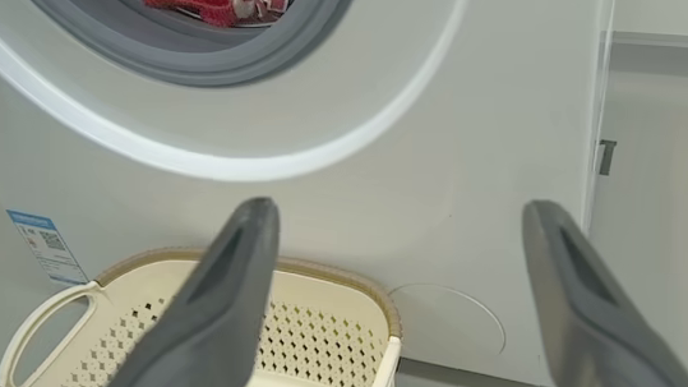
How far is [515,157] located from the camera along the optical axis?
39.6 centimetres

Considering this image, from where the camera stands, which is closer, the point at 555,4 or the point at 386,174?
the point at 555,4

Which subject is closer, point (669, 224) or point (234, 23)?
point (234, 23)

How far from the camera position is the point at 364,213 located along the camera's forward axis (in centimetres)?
47.0

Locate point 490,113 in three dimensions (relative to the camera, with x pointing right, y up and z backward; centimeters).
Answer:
(9.0, 5.0, -38.3)

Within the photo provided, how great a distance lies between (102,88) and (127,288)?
0.558 ft

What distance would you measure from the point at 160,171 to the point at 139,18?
0.398ft

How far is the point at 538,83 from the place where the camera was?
361 millimetres

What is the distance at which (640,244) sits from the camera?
2.215ft

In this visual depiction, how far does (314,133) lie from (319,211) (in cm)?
6.2

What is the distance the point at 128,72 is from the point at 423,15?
24.4 centimetres

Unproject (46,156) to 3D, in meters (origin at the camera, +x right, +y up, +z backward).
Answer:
(-0.261, 0.033, -0.563)

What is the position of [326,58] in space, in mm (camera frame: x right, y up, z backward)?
(-12, 91, -423)

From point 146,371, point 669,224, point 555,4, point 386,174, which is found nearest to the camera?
point 146,371

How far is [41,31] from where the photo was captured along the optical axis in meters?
0.503

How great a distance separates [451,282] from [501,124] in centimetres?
15.0

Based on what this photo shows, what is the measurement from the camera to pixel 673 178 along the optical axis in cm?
75.5

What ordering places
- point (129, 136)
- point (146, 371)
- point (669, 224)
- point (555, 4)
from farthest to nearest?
point (669, 224), point (129, 136), point (555, 4), point (146, 371)

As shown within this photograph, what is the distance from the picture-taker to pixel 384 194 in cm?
45.3

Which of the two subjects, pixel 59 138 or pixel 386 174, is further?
pixel 59 138

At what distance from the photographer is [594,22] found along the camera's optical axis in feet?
1.086

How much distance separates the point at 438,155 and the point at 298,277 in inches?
6.89

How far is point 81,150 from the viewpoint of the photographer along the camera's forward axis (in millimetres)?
539
